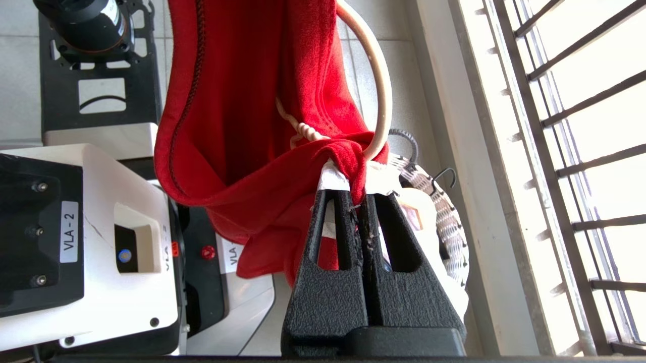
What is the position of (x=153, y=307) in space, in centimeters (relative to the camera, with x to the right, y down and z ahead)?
(-19.0, 13.9, 36.0)

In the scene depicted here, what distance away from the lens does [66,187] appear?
0.222m

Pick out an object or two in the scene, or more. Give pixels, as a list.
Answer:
- hanger (382,85)

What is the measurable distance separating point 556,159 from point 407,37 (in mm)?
707

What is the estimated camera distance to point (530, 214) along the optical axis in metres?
0.804

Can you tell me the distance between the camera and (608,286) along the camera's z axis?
2.259ft

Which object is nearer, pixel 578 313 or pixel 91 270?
pixel 91 270

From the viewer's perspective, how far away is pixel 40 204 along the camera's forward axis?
0.210 m

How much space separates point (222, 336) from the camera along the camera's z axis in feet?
2.084

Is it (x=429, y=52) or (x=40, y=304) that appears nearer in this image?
(x=40, y=304)

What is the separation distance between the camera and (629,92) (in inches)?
25.78

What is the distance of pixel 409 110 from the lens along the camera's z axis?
1.149 meters

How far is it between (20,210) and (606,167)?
3.164 feet

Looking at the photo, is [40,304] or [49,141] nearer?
[40,304]

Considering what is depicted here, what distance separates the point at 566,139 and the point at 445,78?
0.396m

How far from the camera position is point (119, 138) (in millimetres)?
458

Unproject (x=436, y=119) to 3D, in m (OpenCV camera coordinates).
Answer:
(0.385, -0.216, 1.125)

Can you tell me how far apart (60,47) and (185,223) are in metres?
0.364
